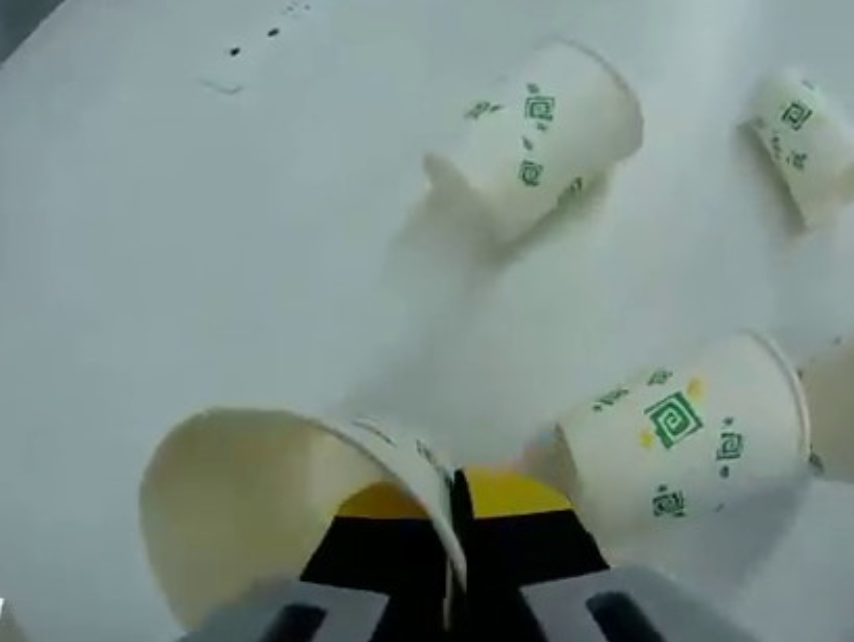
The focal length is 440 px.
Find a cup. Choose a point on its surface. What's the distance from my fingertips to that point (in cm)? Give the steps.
Where the fingertips would meet: at (436, 436), depth ≈ 12.4 cm
Cup: at (561, 124), depth ≈ 16.7 cm
Forward = object depth - fingertip depth = 16.7 - 12.4 = 4.3 cm
Right of the fingertips ≈ 4.9 cm
Down from the fingertips ≈ -10.8 cm
Total distance = sqrt(forward^2 + right^2 + down^2) = sqrt(4.3^2 + 4.9^2 + (-10.8)^2) = 12.6 cm
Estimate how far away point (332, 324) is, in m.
0.200
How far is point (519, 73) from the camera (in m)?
0.179
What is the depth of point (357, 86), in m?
0.256
